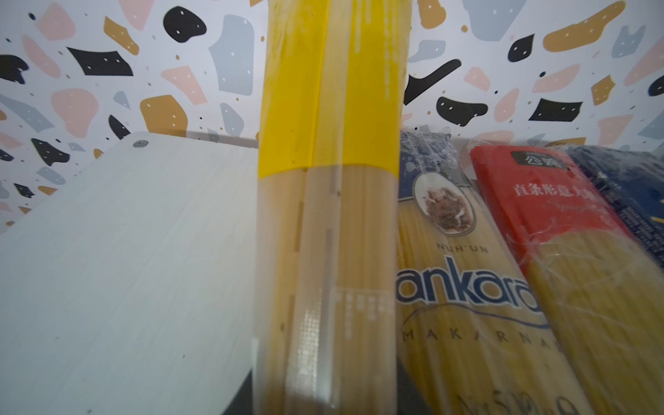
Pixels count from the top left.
- I need to know: is the spot at pixel x=185, y=24 nearer the camera than the spot at pixel x=486, y=114 is?
- Yes
- What's the as-the-crow-flies distance from the spot at pixel x=532, y=138 to the spot at pixel x=185, y=24? Tell me briefly.
- The distance is about 405 millimetres.
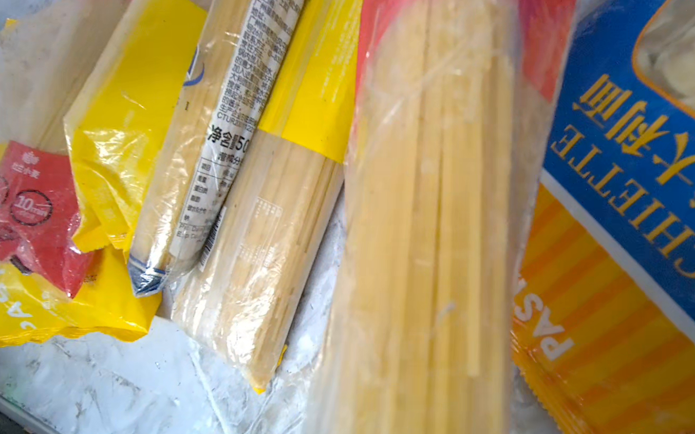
- I need to know: is the spot at pixel x=146, y=428 nearer the camera than the spot at pixel x=26, y=68 is?
- Yes
- What's the as-the-crow-flies distance from the spot at pixel x=146, y=428 to the spot at pixel x=630, y=235? Tell me briefly.
- The distance is about 324 millimetres.
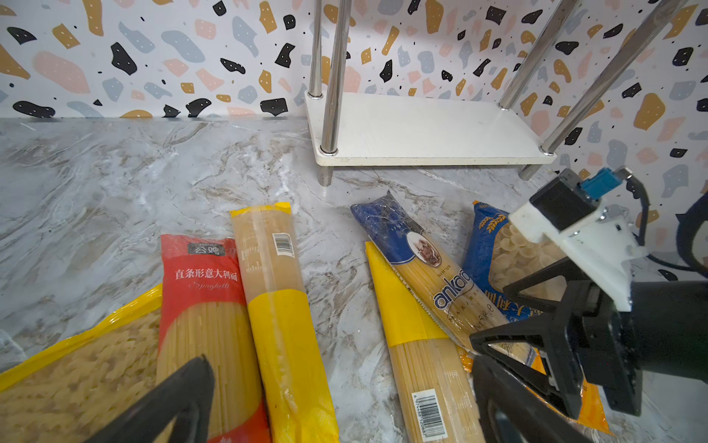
- I need to know: is the spot at pixel x=134, y=332 nearer the camera than the spot at pixel x=415, y=300 is?
- Yes
- What's the as-the-crow-flies distance from the spot at pixel x=134, y=332 to the spot at pixel x=211, y=264? Tell me briefly.
- The distance is about 86 millimetres.
